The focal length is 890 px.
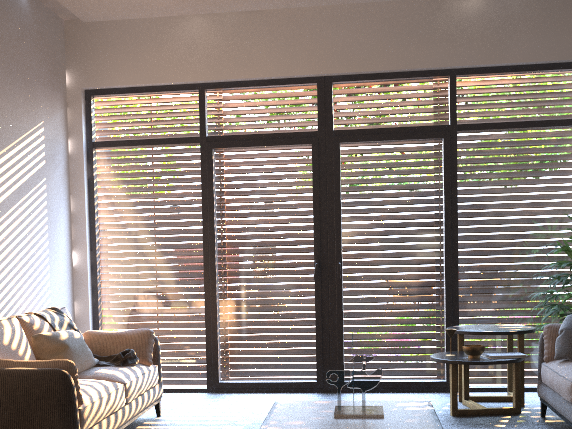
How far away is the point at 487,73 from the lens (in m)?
8.19

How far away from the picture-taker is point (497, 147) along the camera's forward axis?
823cm

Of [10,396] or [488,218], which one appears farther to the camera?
[488,218]

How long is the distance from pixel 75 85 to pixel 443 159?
11.4 feet

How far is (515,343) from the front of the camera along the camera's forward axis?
320 inches

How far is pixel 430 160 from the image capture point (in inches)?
325

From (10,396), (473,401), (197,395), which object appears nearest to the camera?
(10,396)

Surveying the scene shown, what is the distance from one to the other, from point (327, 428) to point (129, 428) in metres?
2.20

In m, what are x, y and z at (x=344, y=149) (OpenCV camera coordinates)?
(0.53, -0.59, 8.34)

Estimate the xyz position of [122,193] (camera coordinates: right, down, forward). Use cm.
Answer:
(-157, -20, 850)

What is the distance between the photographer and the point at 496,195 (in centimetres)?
821

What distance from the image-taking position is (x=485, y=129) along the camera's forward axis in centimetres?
817

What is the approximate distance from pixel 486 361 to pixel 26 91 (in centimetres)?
430

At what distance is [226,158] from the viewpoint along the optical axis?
27.6ft

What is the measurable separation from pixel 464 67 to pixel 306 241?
208 centimetres

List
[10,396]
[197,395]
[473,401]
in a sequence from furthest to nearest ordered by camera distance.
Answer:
[197,395] → [473,401] → [10,396]

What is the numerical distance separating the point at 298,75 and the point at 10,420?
14.6ft

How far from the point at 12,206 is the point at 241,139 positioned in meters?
2.34

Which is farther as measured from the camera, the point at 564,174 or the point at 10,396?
the point at 564,174

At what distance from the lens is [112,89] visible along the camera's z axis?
27.8 ft

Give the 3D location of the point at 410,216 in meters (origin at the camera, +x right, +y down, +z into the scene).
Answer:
(1.14, 0.03, 8.26)

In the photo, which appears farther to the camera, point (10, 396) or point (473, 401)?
point (473, 401)

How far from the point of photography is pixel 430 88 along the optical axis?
8.29m
